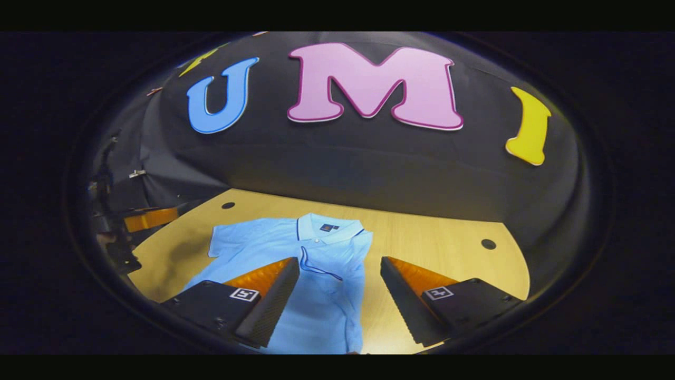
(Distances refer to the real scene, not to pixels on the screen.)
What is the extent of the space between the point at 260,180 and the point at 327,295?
0.477 meters

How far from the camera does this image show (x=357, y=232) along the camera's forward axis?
40.0cm

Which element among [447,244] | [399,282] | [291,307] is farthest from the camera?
[447,244]

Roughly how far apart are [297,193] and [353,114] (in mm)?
352

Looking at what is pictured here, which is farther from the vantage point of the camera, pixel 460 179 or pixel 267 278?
pixel 460 179

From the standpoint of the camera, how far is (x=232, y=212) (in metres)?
0.460

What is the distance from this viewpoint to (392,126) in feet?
0.907

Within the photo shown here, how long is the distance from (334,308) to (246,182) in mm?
576

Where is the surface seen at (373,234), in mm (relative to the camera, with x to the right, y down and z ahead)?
(91, 92, 402)

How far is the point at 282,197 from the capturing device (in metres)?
0.571

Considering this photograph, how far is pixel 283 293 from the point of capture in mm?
92

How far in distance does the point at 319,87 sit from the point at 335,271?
42.7cm

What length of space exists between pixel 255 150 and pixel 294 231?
0.300 meters

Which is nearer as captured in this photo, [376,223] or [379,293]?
[379,293]

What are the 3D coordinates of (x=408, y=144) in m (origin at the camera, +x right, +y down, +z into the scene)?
(0.153, -0.143, 0.300)

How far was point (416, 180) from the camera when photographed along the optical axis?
367mm

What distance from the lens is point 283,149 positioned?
0.392 metres

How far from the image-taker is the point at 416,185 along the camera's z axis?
0.380 meters

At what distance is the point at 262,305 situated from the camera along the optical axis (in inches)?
2.41

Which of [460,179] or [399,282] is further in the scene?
[460,179]

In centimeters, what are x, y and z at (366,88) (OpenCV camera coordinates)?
(5.4, -24.8, 22.1)

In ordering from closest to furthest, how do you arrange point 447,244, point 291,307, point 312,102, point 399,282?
point 399,282 → point 291,307 → point 312,102 → point 447,244

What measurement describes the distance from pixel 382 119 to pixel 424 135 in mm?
98
